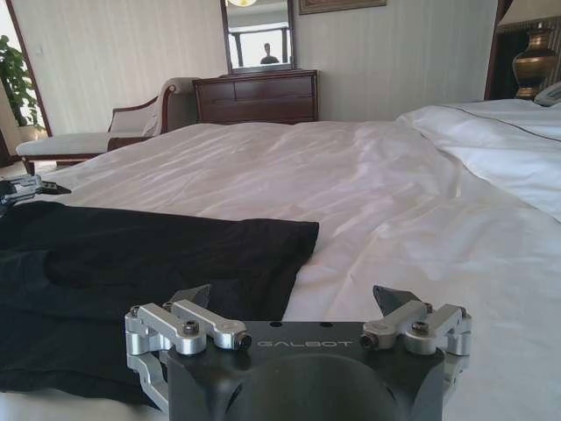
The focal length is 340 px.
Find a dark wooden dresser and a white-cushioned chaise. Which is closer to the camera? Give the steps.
Dark wooden dresser: at (257, 98), depth ~ 316.2 cm
White-cushioned chaise: at (96, 136), depth ~ 370.1 cm
Compare the depths: 316.2 < 370.1
Closer to the camera: dark wooden dresser
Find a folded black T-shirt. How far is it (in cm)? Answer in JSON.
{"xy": [132, 272], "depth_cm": 44.1}
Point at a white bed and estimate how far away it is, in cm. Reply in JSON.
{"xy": [387, 219], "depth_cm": 54.1}
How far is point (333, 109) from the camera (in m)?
3.561
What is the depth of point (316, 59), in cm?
340.8
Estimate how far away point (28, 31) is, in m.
3.766
